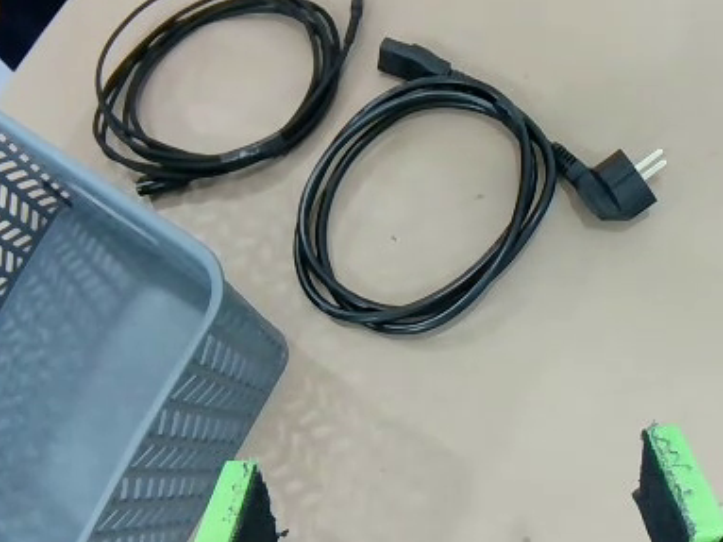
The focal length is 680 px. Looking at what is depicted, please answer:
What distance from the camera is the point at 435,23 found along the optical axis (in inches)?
17.06

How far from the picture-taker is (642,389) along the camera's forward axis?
0.35 meters

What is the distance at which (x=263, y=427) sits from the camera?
1.256 feet

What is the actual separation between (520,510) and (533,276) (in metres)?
0.13

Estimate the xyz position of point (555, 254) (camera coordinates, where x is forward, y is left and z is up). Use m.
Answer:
(0.377, -0.110, 0.009)

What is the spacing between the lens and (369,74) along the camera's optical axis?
1.419ft

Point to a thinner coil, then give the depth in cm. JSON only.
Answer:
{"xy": [104, 97], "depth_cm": 44.4}

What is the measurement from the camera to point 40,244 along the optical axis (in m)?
0.44

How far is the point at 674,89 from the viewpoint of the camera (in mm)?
389

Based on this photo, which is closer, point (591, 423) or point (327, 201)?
point (591, 423)

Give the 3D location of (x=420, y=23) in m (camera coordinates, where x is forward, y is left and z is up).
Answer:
(0.436, -0.036, 0.165)

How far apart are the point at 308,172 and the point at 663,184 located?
8.54 inches

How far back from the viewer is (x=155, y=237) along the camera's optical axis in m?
0.31

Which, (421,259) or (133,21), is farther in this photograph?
(133,21)

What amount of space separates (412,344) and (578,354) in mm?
92

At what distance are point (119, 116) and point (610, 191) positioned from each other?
1.098 ft

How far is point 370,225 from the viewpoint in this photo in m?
0.40

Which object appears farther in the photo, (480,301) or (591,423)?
(480,301)

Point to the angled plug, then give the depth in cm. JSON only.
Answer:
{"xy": [612, 182], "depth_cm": 35.4}
